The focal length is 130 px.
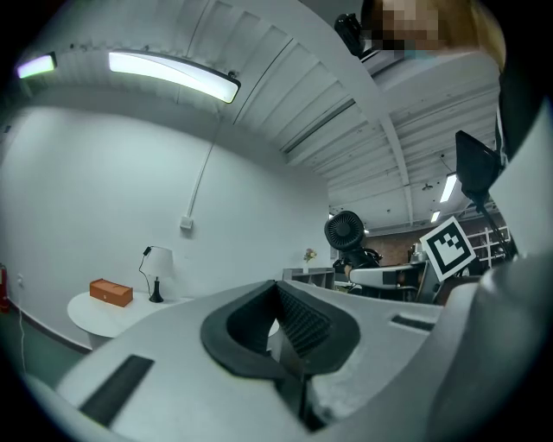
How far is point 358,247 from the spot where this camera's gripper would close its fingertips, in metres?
0.164

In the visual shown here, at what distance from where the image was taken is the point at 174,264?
2.646 ft

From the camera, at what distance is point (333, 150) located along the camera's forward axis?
5.587 ft

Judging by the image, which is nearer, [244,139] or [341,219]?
[341,219]

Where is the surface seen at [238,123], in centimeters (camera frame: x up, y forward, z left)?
(117.1, 132.9, 45.3)

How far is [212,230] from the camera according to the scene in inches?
40.85

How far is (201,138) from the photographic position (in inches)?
42.87

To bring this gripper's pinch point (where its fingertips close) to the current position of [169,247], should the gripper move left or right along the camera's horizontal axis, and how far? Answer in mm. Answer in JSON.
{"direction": "left", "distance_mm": 812}

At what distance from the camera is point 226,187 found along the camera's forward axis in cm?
118.4

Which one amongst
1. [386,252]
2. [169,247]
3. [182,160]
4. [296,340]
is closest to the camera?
[296,340]

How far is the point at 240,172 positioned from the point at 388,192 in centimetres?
326.0

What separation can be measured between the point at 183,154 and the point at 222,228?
78.4 centimetres

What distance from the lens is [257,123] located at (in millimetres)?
1345

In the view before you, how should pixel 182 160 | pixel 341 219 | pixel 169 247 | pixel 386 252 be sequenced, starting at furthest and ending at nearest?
pixel 386 252 > pixel 182 160 > pixel 169 247 > pixel 341 219

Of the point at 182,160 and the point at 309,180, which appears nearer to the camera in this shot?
the point at 182,160

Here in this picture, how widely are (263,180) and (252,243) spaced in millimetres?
726

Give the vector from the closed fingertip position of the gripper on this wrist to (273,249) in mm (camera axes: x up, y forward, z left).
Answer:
(-263, 1274, 40)

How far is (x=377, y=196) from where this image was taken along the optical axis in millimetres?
2766

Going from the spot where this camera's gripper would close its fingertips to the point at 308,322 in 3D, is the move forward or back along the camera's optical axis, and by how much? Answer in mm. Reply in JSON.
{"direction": "back", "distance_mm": 44}

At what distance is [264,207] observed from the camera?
141.1cm

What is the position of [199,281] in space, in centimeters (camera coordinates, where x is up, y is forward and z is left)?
(-49.5, 89.2, 61.4)

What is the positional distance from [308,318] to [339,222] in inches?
7.39

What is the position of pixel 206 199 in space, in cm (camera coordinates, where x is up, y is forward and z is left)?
(17.5, 105.3, 60.6)

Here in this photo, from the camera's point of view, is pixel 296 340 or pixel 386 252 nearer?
pixel 296 340

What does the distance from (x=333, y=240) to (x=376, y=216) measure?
5.185m

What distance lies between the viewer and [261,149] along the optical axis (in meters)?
1.540

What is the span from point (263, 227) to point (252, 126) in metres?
1.238
